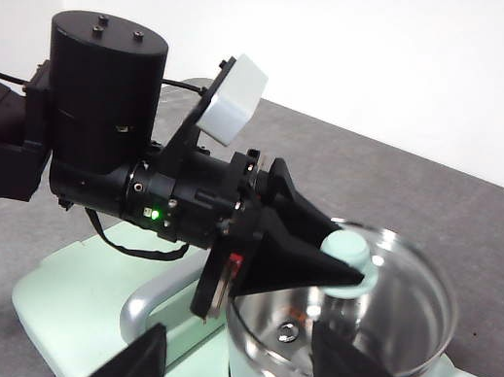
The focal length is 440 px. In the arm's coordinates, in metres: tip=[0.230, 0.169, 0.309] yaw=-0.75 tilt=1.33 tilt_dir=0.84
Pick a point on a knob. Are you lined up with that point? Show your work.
Knob: pixel (346, 252)
Going straight down, the gripper lands: below the picture
Offset right in the picture ≈ 0.064 m
Offset up in the picture ≈ 0.141 m
Picture right, in the arm's axes = (cos(yaw), sin(yaw)) = (cos(-0.75), sin(-0.75)) = (0.732, -0.682)
Picture up, in the arm's axes = (-sin(yaw), cos(yaw)) = (0.682, 0.732)
Move = offset right * picture right + offset up * picture up = 0.064 * (0.732, -0.682) + 0.141 * (0.682, 0.732) = (0.143, 0.060) m
New position = tip + move = (0.230, 0.169) + (0.143, 0.060) = (0.373, 0.229) m
Distance to move = sqrt(0.143^2 + 0.060^2) = 0.155 m
Lined up (within 0.02 m)? 0.155 >= 0.02, so no
